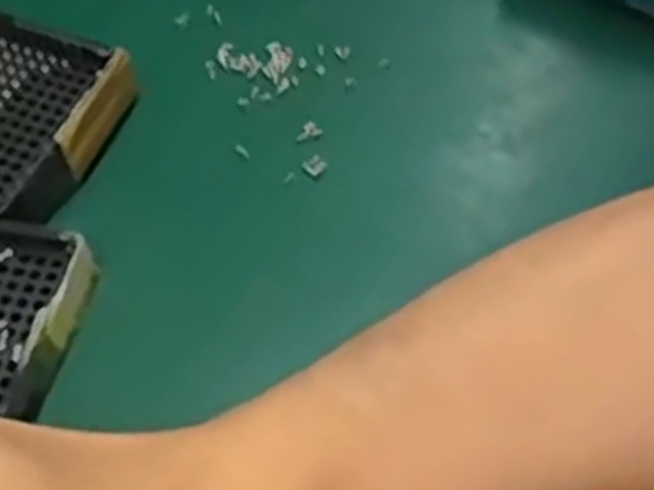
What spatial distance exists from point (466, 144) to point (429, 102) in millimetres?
26

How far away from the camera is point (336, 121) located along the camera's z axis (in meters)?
0.426

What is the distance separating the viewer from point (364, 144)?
16.51 inches

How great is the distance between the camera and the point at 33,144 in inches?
15.96

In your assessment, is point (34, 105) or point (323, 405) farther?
point (34, 105)

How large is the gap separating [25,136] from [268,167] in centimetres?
9.5

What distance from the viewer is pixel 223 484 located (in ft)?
0.853

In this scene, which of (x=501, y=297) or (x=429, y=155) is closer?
(x=501, y=297)

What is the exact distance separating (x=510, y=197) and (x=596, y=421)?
0.503 feet

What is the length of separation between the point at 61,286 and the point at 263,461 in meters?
0.132

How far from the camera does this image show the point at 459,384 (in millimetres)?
279

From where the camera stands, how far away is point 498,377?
0.281 metres

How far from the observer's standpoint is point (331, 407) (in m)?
0.271

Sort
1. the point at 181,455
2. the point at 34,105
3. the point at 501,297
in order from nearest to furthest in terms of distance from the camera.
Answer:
the point at 181,455 → the point at 501,297 → the point at 34,105

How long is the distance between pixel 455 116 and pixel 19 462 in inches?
9.83

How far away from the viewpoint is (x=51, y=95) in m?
0.422

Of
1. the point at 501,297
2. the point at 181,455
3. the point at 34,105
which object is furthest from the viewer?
the point at 34,105

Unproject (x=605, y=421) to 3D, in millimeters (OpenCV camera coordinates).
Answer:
(80, 51, 287)

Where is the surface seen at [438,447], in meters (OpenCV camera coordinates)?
(0.031, 0.055, 0.277)

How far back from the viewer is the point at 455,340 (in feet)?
0.928

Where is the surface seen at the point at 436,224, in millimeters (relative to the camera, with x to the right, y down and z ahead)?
(46, -8, 420)

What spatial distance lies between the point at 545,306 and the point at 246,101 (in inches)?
7.52
